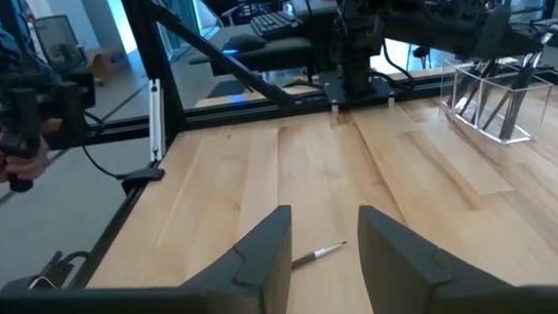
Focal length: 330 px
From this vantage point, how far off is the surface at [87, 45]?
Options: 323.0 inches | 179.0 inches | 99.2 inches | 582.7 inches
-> 179.0 inches
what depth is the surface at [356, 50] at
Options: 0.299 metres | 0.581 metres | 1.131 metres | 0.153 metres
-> 0.581 metres
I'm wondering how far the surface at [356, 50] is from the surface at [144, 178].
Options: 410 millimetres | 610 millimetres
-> 410 millimetres
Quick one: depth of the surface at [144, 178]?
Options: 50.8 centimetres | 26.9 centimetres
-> 50.8 centimetres
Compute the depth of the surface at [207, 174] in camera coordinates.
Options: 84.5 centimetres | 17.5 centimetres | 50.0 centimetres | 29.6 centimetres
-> 50.0 centimetres
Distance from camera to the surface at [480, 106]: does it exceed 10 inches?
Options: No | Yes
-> Yes
